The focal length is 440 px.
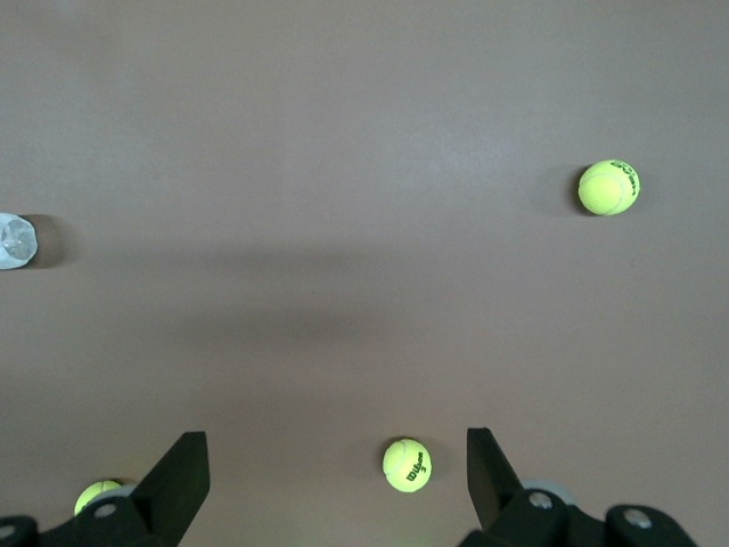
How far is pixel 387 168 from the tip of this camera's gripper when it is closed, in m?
0.460

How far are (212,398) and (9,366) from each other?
1.029ft

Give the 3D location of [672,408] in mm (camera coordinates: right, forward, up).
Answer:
(432, 618, -189)

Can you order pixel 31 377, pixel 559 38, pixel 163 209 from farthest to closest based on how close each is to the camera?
pixel 31 377 > pixel 163 209 > pixel 559 38

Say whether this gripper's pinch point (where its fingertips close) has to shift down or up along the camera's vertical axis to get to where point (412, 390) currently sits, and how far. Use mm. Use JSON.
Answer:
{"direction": "down", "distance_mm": 105}

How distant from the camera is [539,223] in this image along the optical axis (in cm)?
58.0

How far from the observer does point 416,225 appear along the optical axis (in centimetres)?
58.9

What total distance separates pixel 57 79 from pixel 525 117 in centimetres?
61.3

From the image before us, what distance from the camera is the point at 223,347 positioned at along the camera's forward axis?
25.05 inches

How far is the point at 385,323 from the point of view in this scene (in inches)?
24.28

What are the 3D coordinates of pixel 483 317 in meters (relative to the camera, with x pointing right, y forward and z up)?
(0.160, 0.607, -0.058)

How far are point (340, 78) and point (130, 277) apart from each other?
0.400 m

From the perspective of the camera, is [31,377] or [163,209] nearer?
[163,209]

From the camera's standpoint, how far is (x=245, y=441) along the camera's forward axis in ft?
2.176

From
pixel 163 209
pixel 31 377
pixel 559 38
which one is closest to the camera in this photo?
pixel 559 38

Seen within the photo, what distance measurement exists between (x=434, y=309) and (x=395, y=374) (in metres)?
0.110

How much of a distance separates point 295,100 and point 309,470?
0.530 metres

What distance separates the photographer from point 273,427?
2.153ft

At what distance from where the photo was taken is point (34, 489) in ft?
2.291

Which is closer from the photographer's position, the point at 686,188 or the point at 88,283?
the point at 686,188

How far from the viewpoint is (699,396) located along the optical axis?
61.2 centimetres

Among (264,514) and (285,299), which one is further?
(264,514)

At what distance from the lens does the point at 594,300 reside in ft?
1.952

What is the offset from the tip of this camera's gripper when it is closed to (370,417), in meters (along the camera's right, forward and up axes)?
(0.016, 0.481, -0.149)

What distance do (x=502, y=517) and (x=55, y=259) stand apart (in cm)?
71.3

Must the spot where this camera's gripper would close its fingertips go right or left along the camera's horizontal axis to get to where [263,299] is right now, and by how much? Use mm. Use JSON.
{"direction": "left", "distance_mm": 135}

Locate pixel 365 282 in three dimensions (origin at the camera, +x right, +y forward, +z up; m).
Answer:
(-0.003, 0.607, -0.009)
